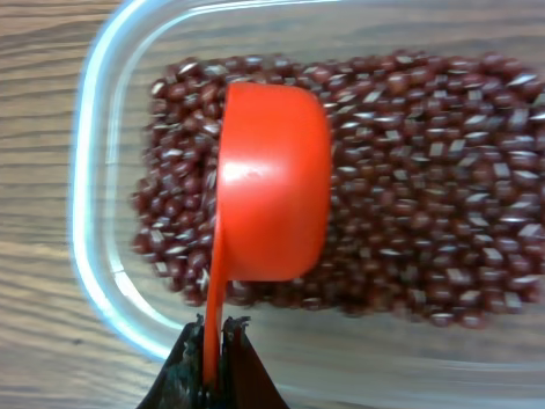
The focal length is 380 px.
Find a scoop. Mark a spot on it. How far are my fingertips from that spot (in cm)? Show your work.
Where the fingertips would meet: at (222, 345), depth ≈ 9.5 cm
Scoop: at (275, 152), depth ≈ 9.2 cm
Forward = object depth - fingertip depth = 9.2 - 9.5 = -0.3 cm
Right of the fingertips ≈ 1.3 cm
Down from the fingertips ≈ -4.8 cm
Straight-line distance = √(forward² + right² + down²) = √((-0.3)² + 1.3² + (-4.8)²) = 5.0 cm
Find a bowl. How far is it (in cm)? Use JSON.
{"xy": [512, 370], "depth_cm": 15.0}
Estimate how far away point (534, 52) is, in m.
0.153
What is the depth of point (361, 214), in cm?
13.4
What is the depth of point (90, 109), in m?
0.109
